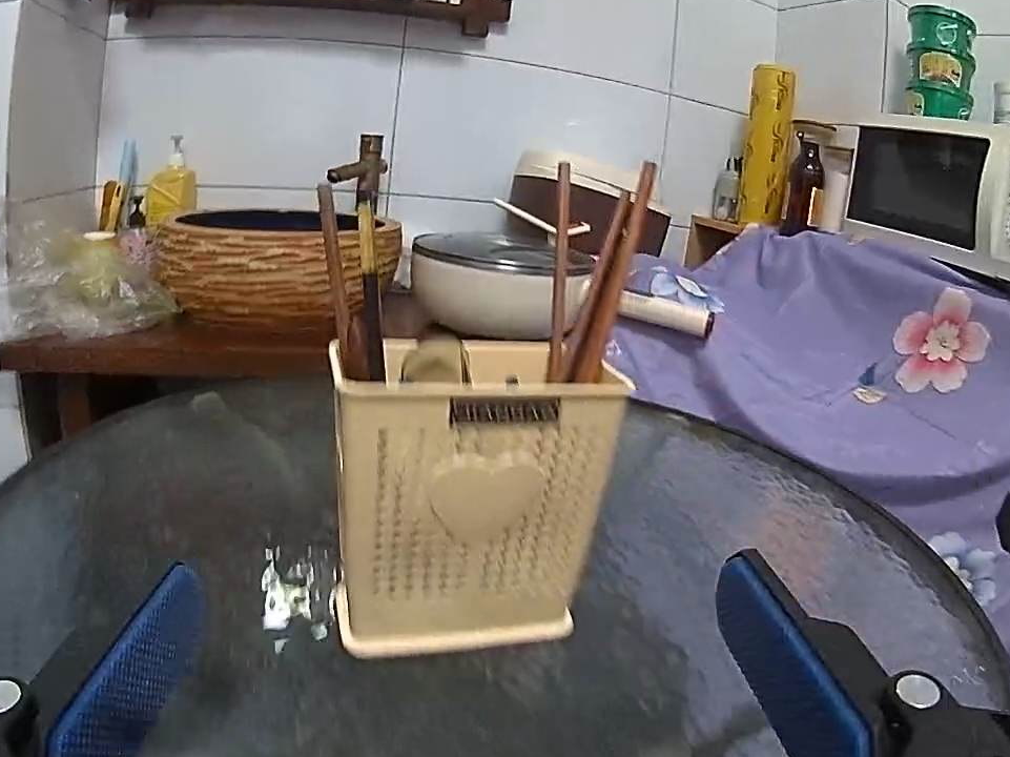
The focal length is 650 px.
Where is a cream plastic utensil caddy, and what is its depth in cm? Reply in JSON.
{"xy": [474, 498], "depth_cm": 30.2}
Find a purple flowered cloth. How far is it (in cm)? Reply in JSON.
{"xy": [936, 383], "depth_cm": 70.9}
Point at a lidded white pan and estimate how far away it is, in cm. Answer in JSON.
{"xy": [506, 293], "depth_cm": 87.4}
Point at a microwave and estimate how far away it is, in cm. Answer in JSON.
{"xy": [957, 193], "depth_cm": 77.9}
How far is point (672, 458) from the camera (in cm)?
60.8
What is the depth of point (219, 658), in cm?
30.2
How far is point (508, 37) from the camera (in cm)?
117.9
